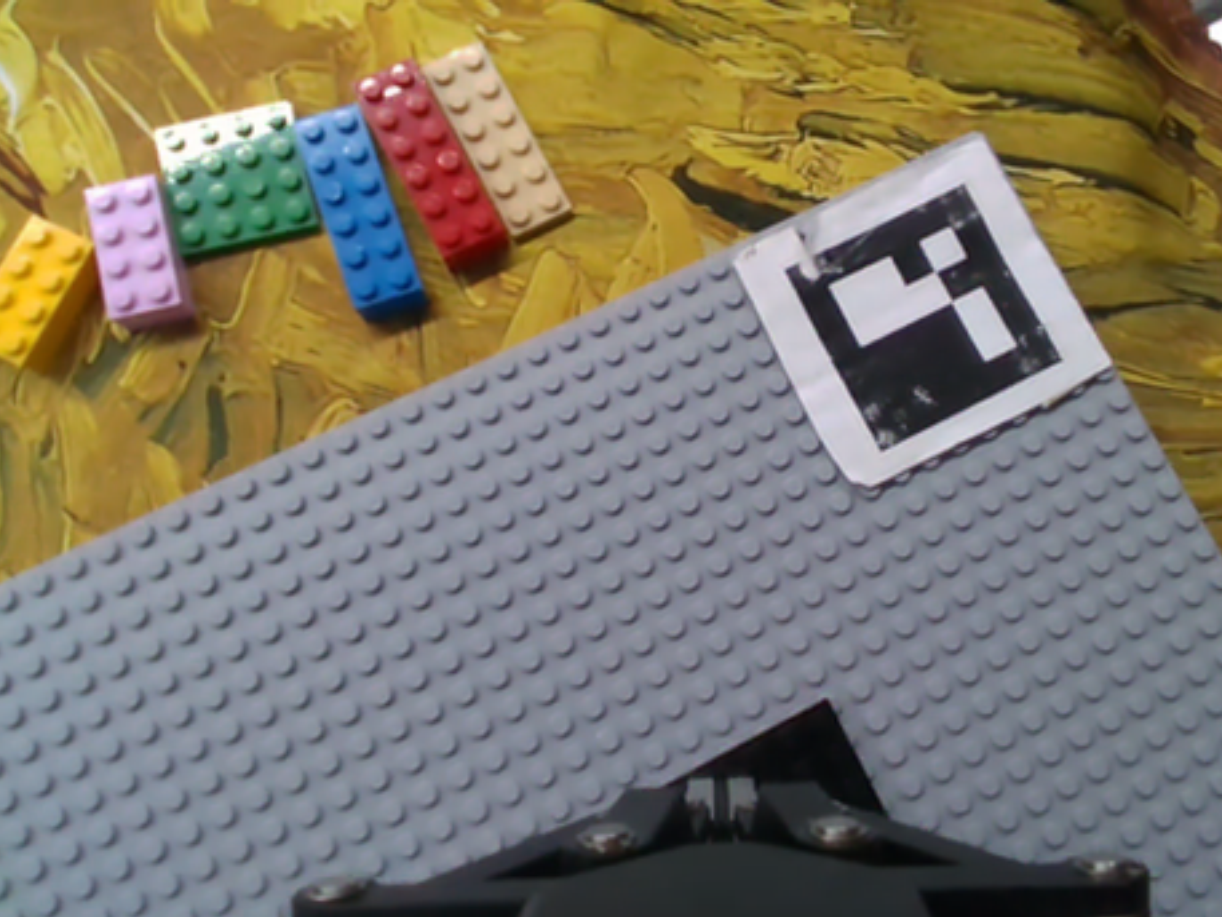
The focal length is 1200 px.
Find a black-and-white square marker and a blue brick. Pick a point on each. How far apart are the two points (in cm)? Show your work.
Black-and-white square marker: pixel (929, 330), depth ≈ 28.7 cm
Blue brick: pixel (346, 175), depth ≈ 27.7 cm
Difference in the image plane ≈ 13.9 cm
Depth difference = 28.7 - 27.7 = 1.0 cm
Total distance = √(difference in the image plane² + depth difference²) = √(13.9² + 1.0²) = 13.9 cm
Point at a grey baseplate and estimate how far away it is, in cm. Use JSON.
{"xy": [442, 632], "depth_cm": 26.7}
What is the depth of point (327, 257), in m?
0.283
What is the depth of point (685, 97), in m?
0.296
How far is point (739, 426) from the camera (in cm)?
28.2
